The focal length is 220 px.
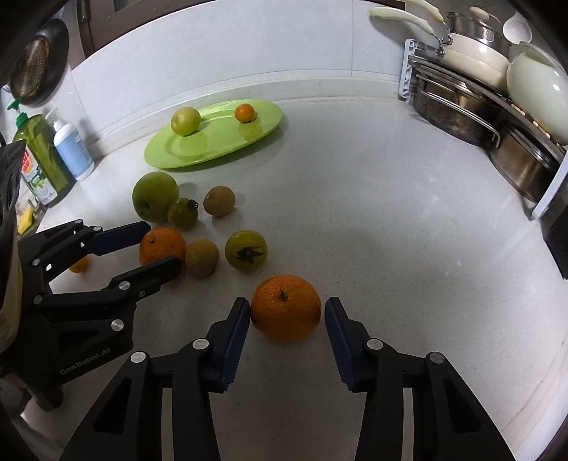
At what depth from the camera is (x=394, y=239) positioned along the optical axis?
0.170m

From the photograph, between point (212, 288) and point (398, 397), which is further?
point (212, 288)

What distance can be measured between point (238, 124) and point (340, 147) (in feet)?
0.544

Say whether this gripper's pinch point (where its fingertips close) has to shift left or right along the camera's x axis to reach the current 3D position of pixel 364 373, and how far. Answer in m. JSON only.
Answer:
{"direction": "right", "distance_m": 0.027}

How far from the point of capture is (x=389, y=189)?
20.6 cm

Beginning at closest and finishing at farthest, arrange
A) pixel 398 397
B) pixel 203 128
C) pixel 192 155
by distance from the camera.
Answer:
pixel 398 397 → pixel 192 155 → pixel 203 128

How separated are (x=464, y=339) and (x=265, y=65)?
0.502 metres

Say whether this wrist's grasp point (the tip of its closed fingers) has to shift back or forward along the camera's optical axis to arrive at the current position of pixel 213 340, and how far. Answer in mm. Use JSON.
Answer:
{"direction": "back", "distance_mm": 49}

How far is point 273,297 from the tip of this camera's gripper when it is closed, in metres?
0.022

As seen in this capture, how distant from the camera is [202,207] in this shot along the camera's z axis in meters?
0.205

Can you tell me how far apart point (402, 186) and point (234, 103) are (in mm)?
327

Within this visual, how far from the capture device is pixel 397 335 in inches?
4.94

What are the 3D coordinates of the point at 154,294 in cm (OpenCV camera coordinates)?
(-10.8, 4.1, 15.3)

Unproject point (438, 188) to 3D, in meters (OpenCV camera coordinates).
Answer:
(0.179, -0.066, 0.207)

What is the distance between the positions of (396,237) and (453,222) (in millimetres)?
79

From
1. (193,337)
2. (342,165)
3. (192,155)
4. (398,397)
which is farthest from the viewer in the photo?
(192,155)

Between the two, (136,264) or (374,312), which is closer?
(374,312)

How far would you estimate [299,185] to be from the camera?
21.4cm

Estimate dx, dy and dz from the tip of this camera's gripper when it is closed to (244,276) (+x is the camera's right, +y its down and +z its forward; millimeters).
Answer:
(-33, -12, 30)

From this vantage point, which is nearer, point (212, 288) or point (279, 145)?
point (212, 288)

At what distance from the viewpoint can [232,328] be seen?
0.089 metres

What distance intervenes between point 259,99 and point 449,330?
1.531ft

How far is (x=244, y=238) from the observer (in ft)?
0.481

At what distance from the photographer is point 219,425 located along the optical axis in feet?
0.320

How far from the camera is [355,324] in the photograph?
0.296 feet

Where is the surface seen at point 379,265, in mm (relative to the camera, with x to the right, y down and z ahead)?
(71, 16, 158)

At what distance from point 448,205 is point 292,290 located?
0.671 feet
